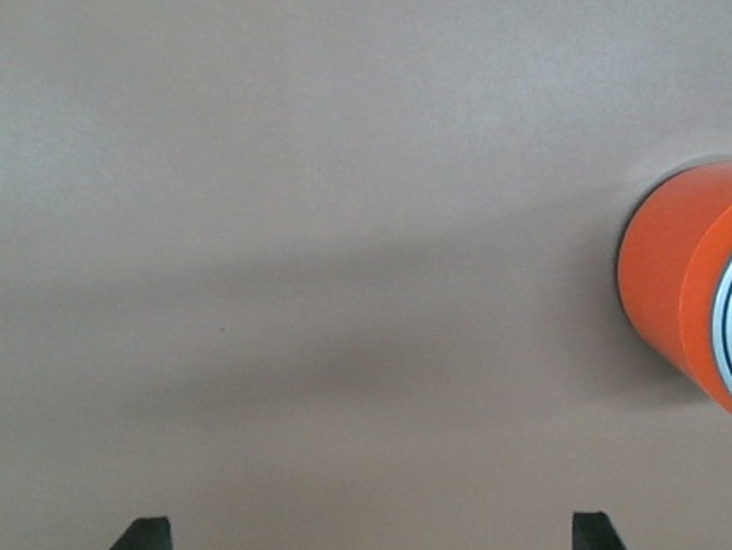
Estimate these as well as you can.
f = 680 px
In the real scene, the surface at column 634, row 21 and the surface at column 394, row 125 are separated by 22.0 cm, point to point.
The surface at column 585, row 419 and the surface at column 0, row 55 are 62.7 cm apart.
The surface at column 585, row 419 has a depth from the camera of 62.4 cm.
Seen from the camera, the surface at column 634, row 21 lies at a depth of 55.0 cm.
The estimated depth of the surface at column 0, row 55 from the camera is 63.0 cm.
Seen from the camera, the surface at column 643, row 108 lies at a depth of 56.3 cm.
